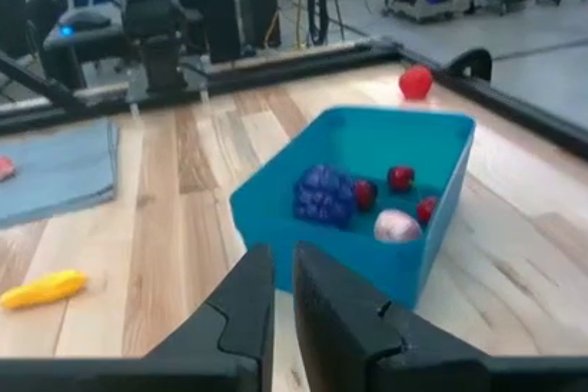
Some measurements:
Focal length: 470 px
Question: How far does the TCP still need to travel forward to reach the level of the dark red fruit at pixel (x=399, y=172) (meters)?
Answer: 0.279m ahead.

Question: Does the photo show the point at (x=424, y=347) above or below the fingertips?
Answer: The point at (x=424, y=347) appears below the fingertips in the photo.

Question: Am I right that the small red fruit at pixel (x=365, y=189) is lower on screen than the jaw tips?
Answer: No.

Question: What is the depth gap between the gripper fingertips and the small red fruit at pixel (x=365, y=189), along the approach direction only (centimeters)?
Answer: The small red fruit at pixel (x=365, y=189) is 25.5cm ahead.

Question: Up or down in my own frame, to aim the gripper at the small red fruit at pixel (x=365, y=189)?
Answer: In the end effector's frame, pointing straight at the small red fruit at pixel (x=365, y=189) requires the gripper to move down.

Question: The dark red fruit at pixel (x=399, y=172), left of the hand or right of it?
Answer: right

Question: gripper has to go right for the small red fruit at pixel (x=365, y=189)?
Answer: yes

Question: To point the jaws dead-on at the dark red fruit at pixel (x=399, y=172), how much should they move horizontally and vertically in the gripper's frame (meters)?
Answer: To center the dark red fruit at pixel (x=399, y=172) on the tool axis, the gripper moves 0.128m right and 0.078m down.

